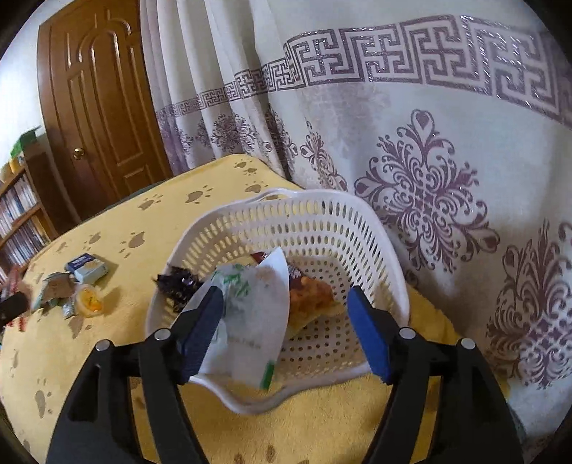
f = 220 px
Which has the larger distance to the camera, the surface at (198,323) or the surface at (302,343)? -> the surface at (302,343)
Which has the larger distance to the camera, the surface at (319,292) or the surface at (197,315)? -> the surface at (319,292)
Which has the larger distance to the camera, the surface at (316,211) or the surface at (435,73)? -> the surface at (316,211)
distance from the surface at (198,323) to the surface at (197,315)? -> 0.2 inches
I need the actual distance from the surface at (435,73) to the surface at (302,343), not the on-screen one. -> 8.6 inches
